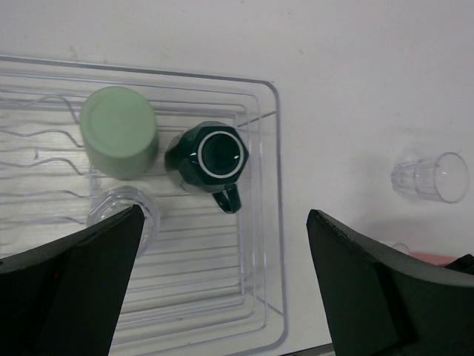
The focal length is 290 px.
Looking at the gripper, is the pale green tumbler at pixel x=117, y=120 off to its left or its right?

left

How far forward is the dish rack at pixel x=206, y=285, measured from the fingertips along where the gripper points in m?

around 0.066 m

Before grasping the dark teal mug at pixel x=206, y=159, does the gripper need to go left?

yes

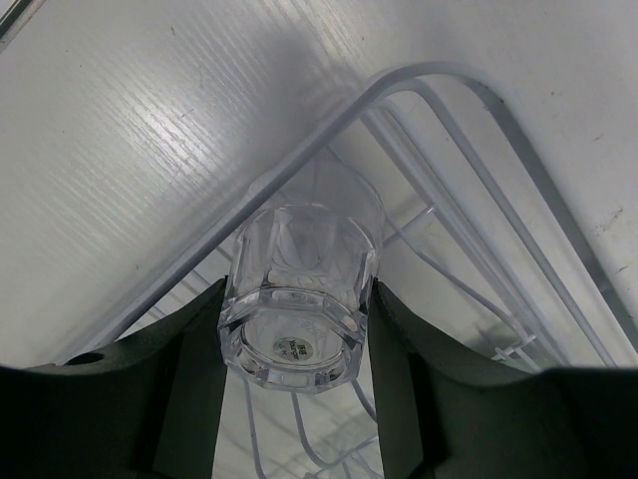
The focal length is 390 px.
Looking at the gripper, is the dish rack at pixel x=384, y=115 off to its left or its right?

right

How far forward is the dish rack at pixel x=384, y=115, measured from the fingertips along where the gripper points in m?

around 0.084 m

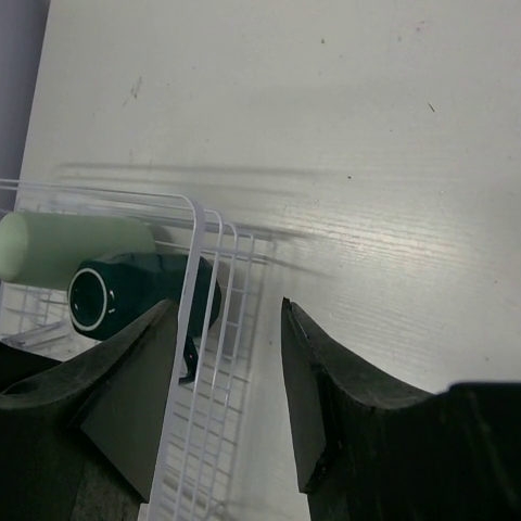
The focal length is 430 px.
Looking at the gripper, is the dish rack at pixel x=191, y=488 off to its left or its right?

left

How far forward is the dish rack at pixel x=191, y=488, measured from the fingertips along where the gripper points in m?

around 0.011 m

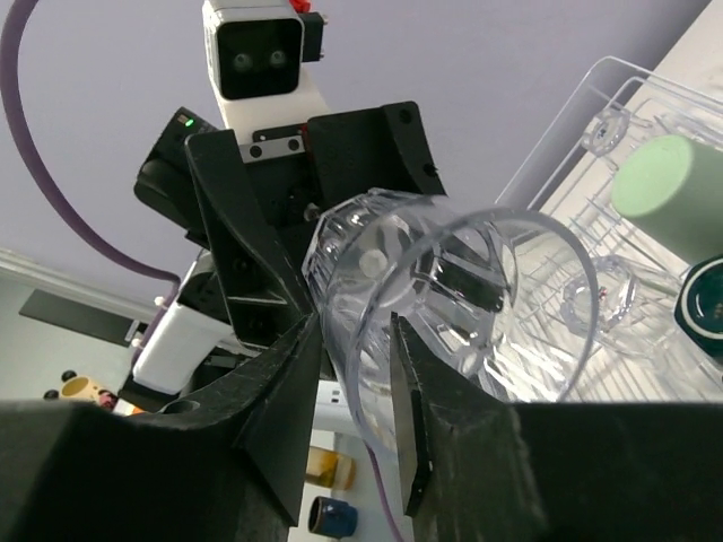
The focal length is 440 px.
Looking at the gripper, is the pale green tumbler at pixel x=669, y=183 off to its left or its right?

right

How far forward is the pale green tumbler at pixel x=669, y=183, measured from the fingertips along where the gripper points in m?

around 0.137 m

